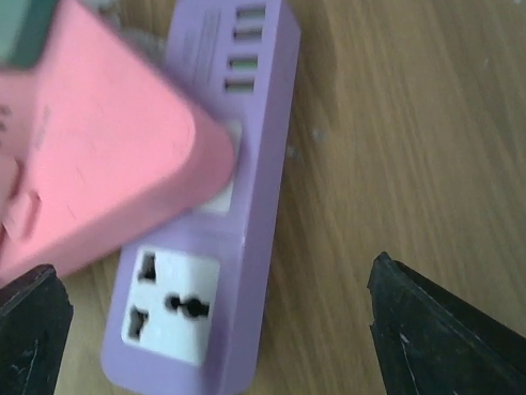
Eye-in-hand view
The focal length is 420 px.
Question: Need to align with the purple power strip: what's my horizontal and vertical correction?
a) left 1 centimeter; up 4 centimeters
b) left 1 centimeter; down 4 centimeters
Answer: b

Question: Would moving the gripper 1 centimeter in its pointing direction leave it still before the purple power strip?
a) No
b) Yes
Answer: b

